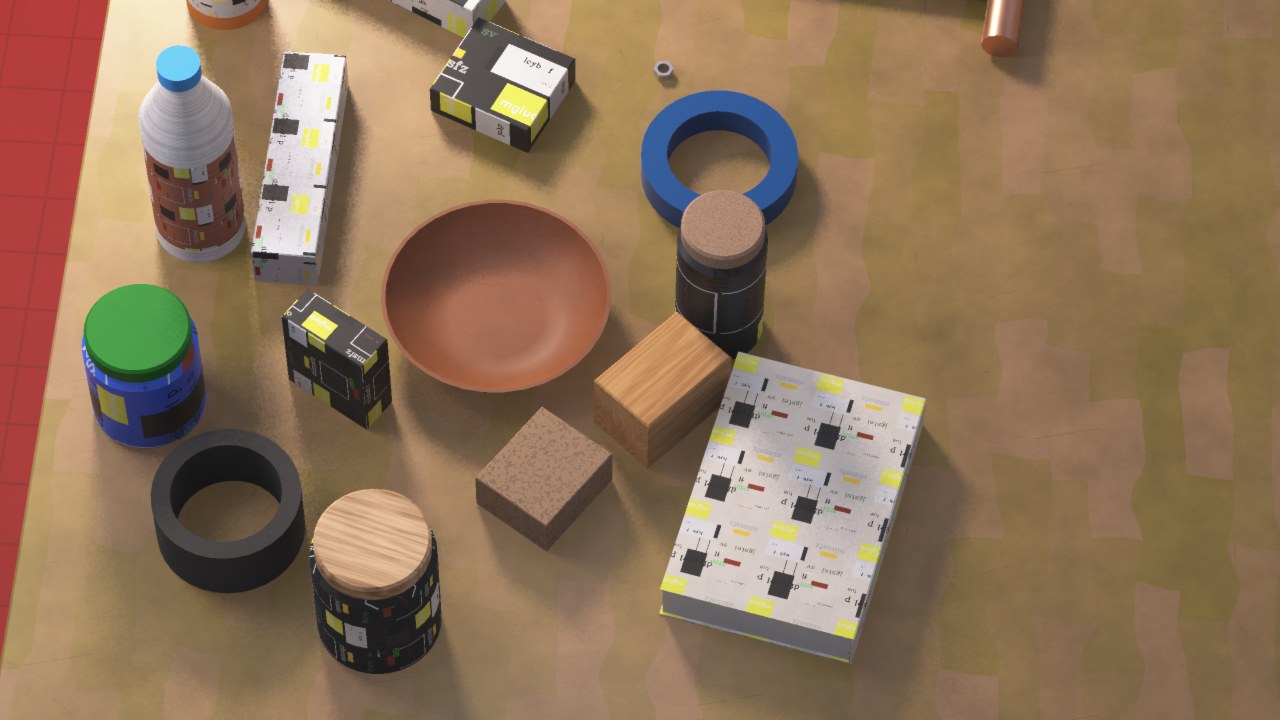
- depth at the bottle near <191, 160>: 9.5 ft.
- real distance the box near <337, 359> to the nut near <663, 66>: 1.3 ft.
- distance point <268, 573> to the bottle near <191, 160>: 1.0 ft.
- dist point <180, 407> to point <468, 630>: 0.8 ft.
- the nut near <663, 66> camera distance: 10.2 ft.
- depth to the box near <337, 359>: 9.5 ft.
